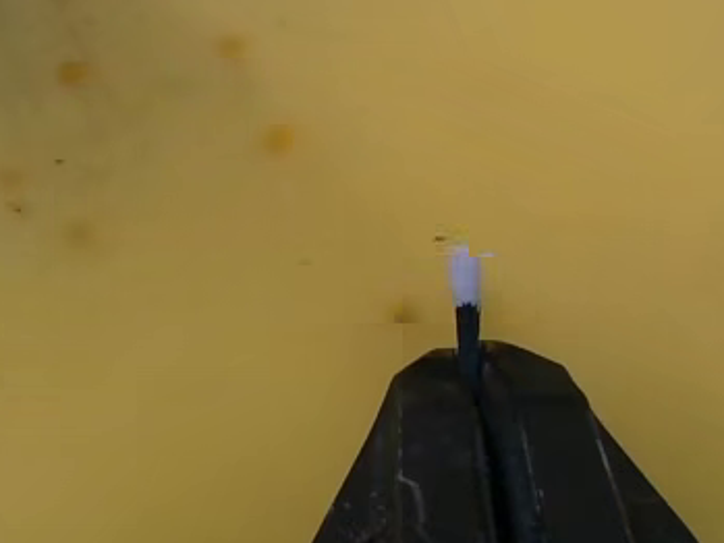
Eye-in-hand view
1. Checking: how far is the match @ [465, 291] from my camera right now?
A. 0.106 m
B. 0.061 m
A
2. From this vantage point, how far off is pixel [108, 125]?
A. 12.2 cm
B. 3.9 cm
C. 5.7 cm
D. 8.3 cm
A
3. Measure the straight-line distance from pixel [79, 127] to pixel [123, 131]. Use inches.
0.3 in
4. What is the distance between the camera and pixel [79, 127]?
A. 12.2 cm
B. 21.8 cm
A
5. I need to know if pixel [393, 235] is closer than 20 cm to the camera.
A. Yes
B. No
A
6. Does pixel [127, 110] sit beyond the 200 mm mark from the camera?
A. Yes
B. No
B
